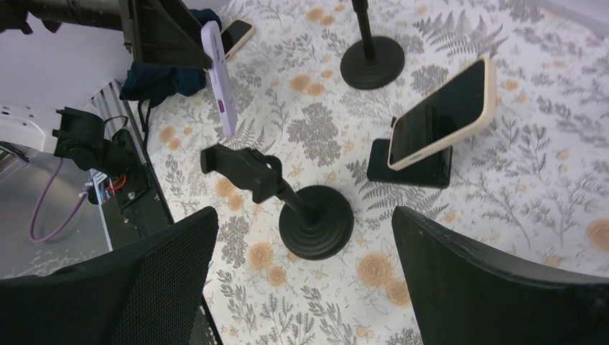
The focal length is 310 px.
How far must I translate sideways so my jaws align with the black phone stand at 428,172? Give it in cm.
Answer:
Right: 17.0 centimeters.
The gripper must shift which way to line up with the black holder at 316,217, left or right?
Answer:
Right.
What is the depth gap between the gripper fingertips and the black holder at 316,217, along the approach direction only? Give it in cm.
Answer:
Around 16.0 centimeters.
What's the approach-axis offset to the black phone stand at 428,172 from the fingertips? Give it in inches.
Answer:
Around 7.9 inches.
